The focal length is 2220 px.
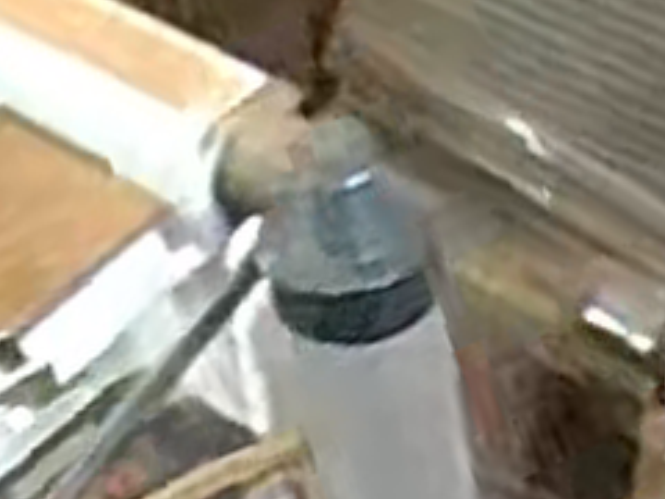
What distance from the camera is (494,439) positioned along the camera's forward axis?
5.367 feet

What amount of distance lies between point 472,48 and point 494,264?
17.7cm

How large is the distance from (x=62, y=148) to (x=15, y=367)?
0.676 feet

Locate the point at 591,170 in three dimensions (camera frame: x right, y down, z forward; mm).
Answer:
(168, -51, 1436)

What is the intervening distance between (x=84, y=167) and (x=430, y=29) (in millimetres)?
448

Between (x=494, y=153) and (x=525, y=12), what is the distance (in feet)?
0.43

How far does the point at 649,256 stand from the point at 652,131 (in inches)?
3.87

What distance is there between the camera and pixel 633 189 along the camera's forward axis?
1423mm

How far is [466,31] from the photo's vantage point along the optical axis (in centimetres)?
144.6

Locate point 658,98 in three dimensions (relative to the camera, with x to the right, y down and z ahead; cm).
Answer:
(20.2, -9.4, 136.9)

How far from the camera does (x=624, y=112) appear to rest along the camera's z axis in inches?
54.75

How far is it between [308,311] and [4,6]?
481mm

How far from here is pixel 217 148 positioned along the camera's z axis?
1.01 meters

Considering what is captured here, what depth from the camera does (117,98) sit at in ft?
3.37

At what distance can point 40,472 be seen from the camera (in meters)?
0.85

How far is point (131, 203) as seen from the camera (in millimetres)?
1051

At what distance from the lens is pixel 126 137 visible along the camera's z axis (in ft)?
3.39

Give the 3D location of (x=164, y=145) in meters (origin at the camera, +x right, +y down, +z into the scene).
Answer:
(-0.076, -0.047, 1.011)
